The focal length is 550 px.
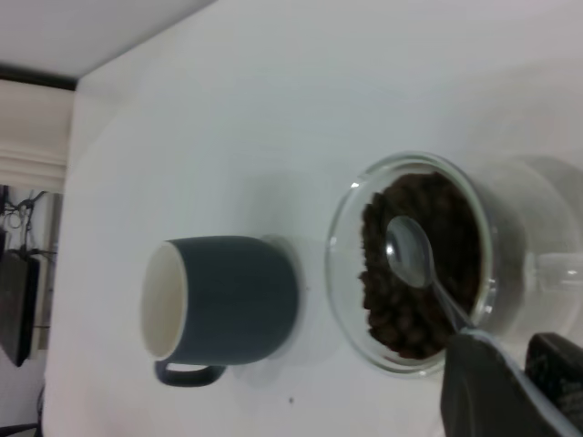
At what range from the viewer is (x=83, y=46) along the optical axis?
761mm

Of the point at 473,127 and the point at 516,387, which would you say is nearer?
the point at 516,387

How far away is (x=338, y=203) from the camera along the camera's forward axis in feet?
1.203

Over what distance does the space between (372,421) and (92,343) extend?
0.532m

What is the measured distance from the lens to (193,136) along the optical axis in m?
0.556

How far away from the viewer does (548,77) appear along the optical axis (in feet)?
0.851

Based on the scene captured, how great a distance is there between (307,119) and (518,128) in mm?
170

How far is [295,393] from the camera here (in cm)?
38.6

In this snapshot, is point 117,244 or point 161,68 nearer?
point 161,68

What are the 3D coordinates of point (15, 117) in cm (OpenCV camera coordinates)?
(-43.4, -17.0, 89.7)

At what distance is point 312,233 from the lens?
386 millimetres

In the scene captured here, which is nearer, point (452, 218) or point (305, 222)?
point (452, 218)

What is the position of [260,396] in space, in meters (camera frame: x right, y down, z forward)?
(-0.020, 0.131, 0.421)

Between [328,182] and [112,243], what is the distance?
431 mm

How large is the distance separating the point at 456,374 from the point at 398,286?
0.115 meters

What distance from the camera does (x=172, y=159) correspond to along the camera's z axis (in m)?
0.592

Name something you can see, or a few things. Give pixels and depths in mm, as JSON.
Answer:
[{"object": "grey cup", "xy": [238, 299], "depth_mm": 354}, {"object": "coffee beans", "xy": [393, 309], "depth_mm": 228}]

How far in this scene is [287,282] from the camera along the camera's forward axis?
387mm
